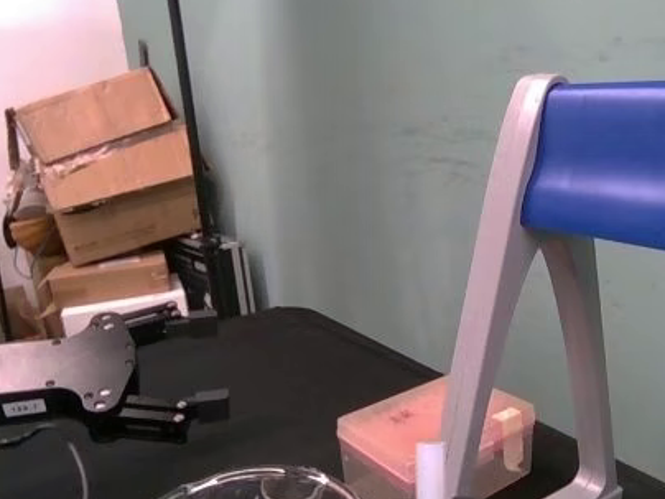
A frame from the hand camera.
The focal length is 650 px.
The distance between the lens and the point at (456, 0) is 0.901 metres.
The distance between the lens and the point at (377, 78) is 1.105 metres.
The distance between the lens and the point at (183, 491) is 0.270 metres.
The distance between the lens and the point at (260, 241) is 1.725 metres.
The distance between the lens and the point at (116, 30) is 2.502 metres.
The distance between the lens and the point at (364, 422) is 0.439 metres.
